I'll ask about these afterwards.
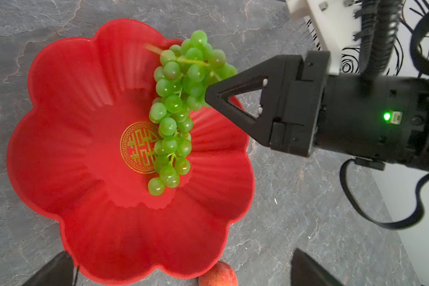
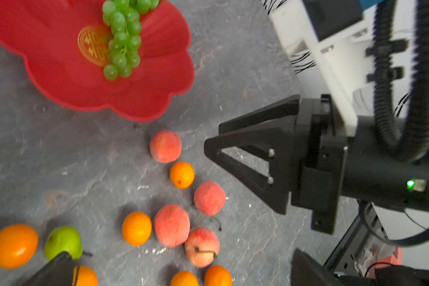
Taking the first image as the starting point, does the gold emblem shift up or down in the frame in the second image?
Up.

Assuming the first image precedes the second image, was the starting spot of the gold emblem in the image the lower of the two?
Yes.

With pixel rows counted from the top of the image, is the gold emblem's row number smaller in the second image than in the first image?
Yes.

